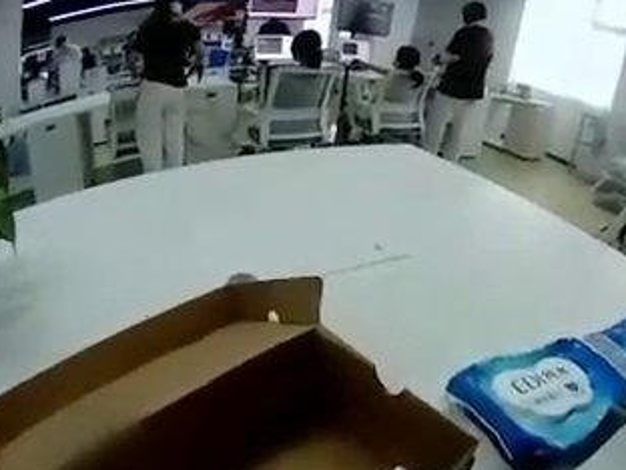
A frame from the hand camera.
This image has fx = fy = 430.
Now find how far point (297, 79) is from point (560, 179). Measure in m. Tell me briefly.
Answer: Approximately 2.72 metres.
What's the range from the camera to point (454, 99) in m? Tell me briefly.
Answer: It's about 3.17 metres away.
Please tell me whether point (610, 250) or point (297, 79) is farther from the camera. Tell me briefly.
Answer: The more distant is point (297, 79).
How far off is point (560, 179) from whoever took this picture in m? Tell me briefly.
Answer: It's about 3.61 metres away.
How far apart, point to point, are point (454, 99) and point (550, 25) in m? Tell me briefly.
Answer: That's roughly 2.35 metres.
